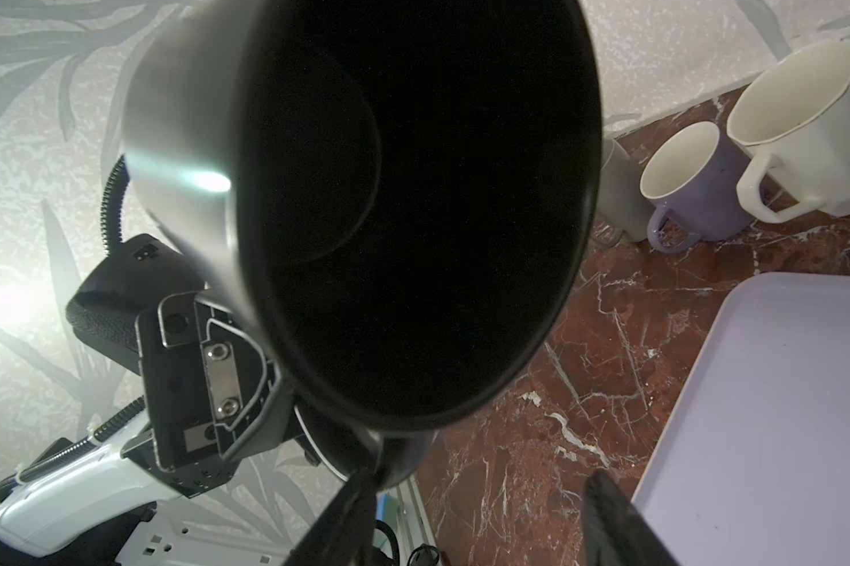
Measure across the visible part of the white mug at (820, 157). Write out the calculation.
Physical span ≈ 12.4 cm
Edges: (787, 57), (840, 216)
Span in the image = √((840 - 787)² + (216 - 57)²) = 168 px
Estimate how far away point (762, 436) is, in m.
0.28
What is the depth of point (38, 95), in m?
0.57
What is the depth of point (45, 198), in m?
0.58
